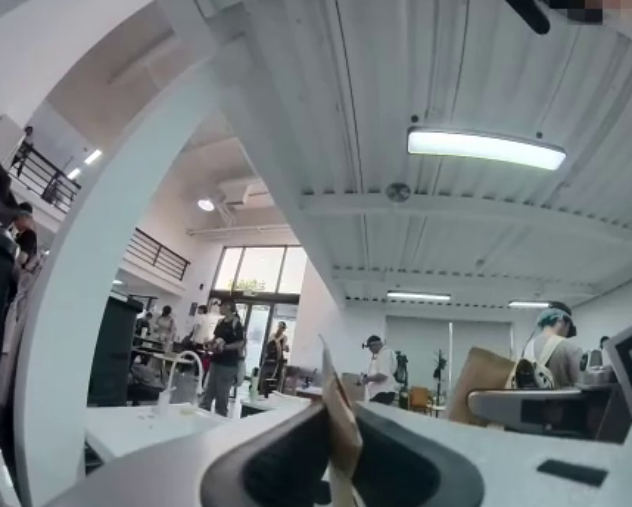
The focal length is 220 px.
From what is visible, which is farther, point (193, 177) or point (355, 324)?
point (193, 177)

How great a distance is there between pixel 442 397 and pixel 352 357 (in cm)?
223.4

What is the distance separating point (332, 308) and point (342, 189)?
12.182ft

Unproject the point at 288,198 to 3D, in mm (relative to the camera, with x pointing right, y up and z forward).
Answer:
(-278, 551, 2235)

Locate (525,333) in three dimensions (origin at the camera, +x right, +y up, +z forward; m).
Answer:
(5.031, -1.706, 3.791)

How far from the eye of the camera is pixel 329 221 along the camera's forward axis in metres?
2.849

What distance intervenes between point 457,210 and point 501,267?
199.0 cm

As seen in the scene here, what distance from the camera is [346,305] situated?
5376 mm

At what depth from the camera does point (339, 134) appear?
1.796 m

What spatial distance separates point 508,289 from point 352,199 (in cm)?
341.8

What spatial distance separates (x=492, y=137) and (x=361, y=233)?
76.73 inches

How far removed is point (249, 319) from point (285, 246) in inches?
93.98

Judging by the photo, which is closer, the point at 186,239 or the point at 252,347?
the point at 252,347

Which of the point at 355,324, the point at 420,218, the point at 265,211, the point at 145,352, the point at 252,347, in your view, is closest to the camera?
the point at 145,352

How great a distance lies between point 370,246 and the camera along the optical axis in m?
3.225

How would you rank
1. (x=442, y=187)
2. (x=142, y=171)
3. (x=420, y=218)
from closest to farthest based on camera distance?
(x=142, y=171), (x=442, y=187), (x=420, y=218)

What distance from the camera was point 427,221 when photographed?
8.241ft

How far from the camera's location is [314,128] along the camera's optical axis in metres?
1.773

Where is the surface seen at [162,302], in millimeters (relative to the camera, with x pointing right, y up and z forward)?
(-5048, -1423, 6467)

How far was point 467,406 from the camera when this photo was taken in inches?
5.50

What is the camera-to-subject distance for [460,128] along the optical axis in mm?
1268

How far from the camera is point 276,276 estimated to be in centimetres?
640.5
